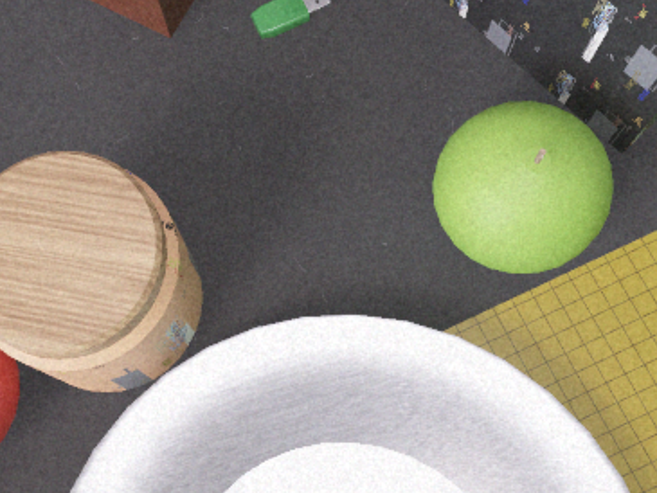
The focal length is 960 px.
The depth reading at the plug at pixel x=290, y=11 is 18.2 inches.
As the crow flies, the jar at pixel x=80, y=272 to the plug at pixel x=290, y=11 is 7.4 inches.
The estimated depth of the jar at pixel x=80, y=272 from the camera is 13.3 inches.
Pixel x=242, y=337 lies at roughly 16.1 inches from the camera.
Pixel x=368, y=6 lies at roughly 18.6 inches from the camera.
